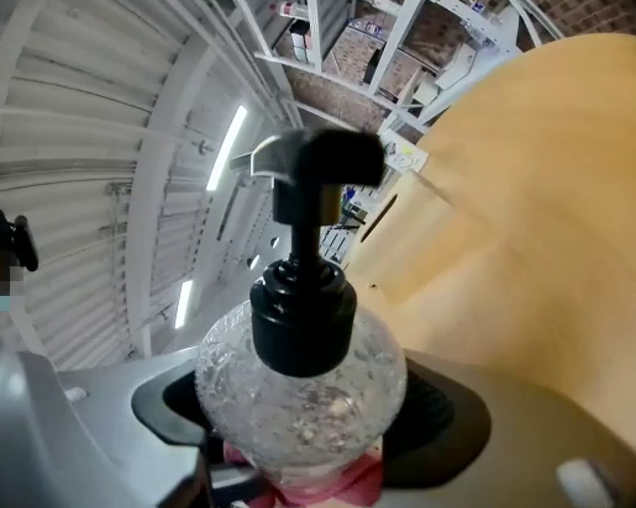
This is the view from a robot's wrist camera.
Question: Say the depth of the point at (175, 143).
Answer: ~1.47 meters

Question: what depth is the point at (200, 250) at
Answer: ~3.44 meters

Question: How far away from the viewer does the point at (374, 116) sit?
Answer: ~2.28 meters

Question: Range to the point at (184, 175)?
Answer: ~2.09 meters

Question: Which is further off, the point at (426, 329) or the point at (177, 243)?
Answer: the point at (177, 243)

Question: What is the Euclidean distance between the point at (184, 175) and the point at (175, 143)?
Answer: ~0.73 meters

Question: Camera-to-point at (136, 280) range?
Answer: ~1.80 meters

Question: Next, the distance between the point at (136, 280) and the point at (374, 116).
Answer: ~3.96 meters

